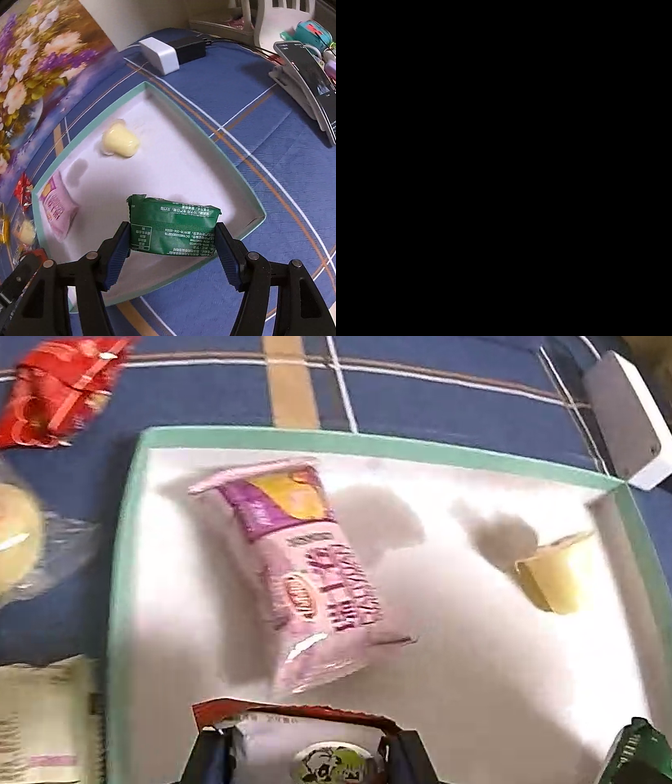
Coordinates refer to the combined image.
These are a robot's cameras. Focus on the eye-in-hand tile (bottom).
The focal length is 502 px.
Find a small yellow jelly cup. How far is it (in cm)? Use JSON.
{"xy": [554, 569], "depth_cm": 23.1}
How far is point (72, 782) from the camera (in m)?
0.166
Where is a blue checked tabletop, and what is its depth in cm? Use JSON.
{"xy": [437, 381], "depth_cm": 30.9}
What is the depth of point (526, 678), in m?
0.233
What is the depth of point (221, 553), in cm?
22.5
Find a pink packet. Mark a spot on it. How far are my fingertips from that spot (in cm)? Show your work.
Where the fingertips would meet: pixel (302, 746), depth ≈ 13.1 cm
Pink packet: pixel (306, 578), depth ≈ 19.0 cm
Forward = object depth − fingertip depth = 19.0 − 13.1 = 5.9 cm
Right of the fingertips ≈ 0.1 cm
Down from the fingertips ≈ -4.9 cm
Total distance = √(forward² + right² + down²) = √(5.9² + 0.1² + (-4.9)²) = 7.7 cm
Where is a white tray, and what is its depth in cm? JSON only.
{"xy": [645, 578], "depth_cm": 25.8}
